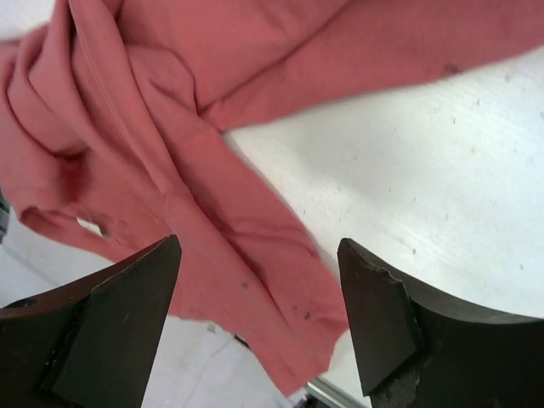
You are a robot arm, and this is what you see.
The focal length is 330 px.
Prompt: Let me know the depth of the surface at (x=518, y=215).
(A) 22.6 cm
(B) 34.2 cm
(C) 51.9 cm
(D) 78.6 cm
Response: (A)

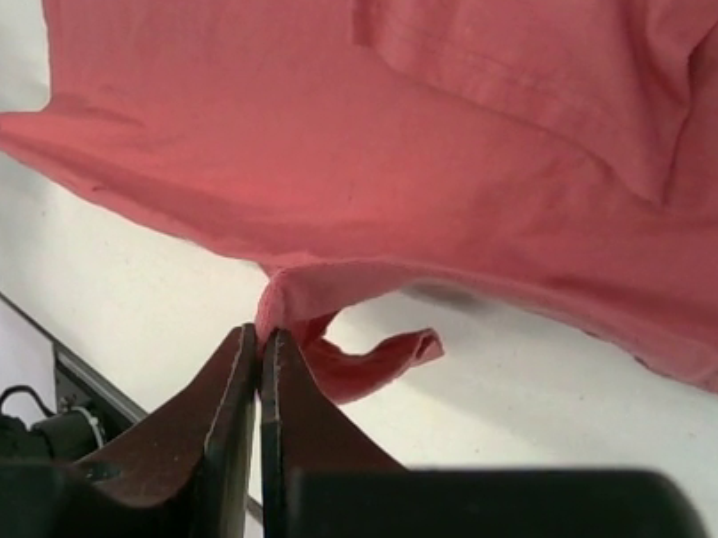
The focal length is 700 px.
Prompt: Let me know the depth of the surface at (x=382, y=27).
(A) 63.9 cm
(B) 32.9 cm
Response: (B)

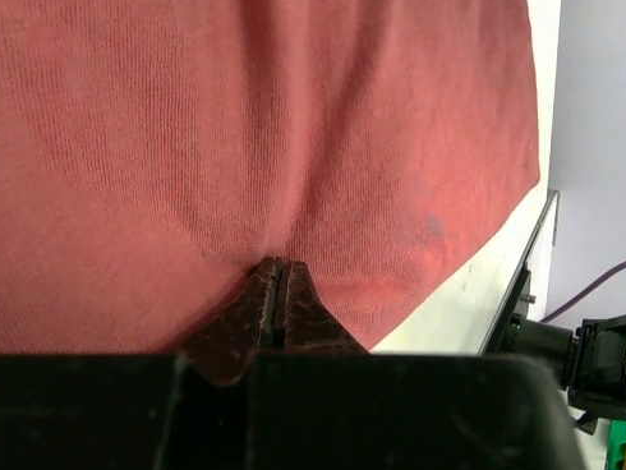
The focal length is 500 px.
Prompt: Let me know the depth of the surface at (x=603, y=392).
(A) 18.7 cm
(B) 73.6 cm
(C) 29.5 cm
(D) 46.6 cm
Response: (D)

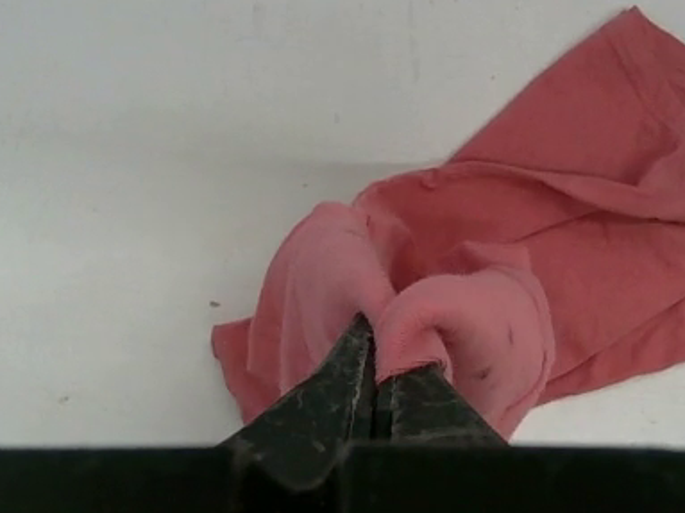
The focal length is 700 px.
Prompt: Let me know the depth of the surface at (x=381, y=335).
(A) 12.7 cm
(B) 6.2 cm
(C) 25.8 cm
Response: (A)

